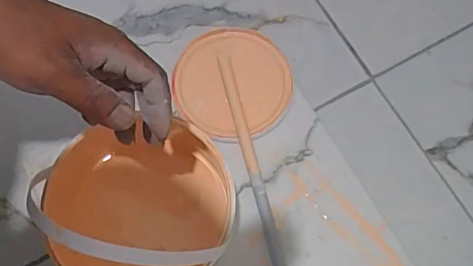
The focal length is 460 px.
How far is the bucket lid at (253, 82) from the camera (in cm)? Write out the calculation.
Edge pixels: (172, 85), (293, 85)
Physical size ≈ 17.7 cm
Apparent size = 293 − 172 = 121 px
Depth = focal length × physical size / apparent size = 460 × 17.7 / 121 = 67.3 cm
